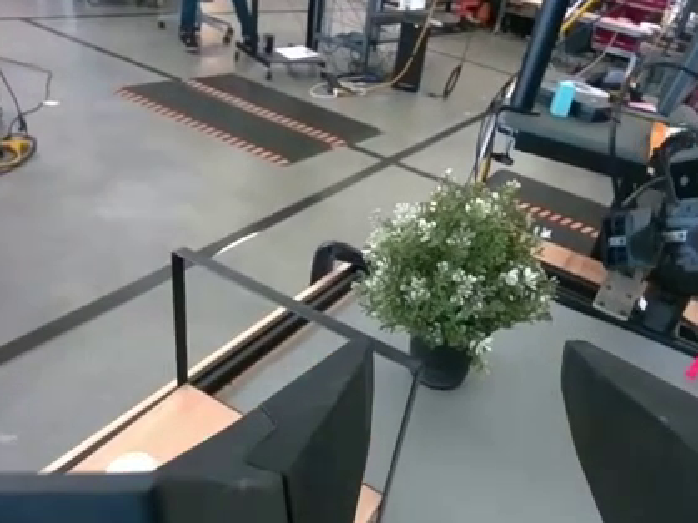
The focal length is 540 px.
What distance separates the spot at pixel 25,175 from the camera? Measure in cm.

approx. 262.4 cm

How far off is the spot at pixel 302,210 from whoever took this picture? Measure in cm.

approx. 262.6 cm

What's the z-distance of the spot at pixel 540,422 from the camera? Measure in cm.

approx. 54.1 cm

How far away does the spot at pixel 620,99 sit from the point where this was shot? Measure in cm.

approx. 109.7 cm

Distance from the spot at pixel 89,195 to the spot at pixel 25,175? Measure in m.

approx. 0.331 m

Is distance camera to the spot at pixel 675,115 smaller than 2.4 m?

yes

